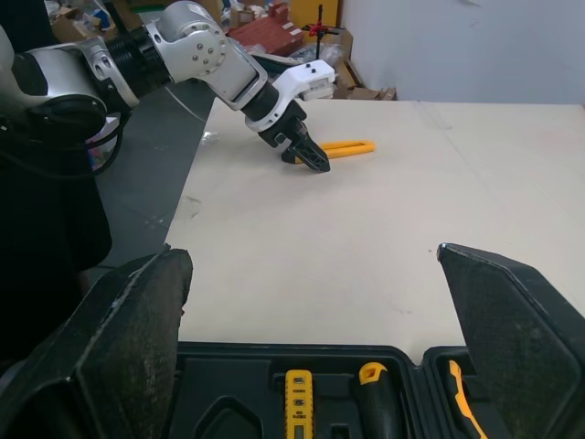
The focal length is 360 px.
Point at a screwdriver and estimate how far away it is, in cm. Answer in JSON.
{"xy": [380, 409], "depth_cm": 22.1}
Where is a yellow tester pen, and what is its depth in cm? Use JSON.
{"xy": [299, 380], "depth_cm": 23.5}
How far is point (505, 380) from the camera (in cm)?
7.1
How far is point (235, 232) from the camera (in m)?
0.367
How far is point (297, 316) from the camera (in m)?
0.290
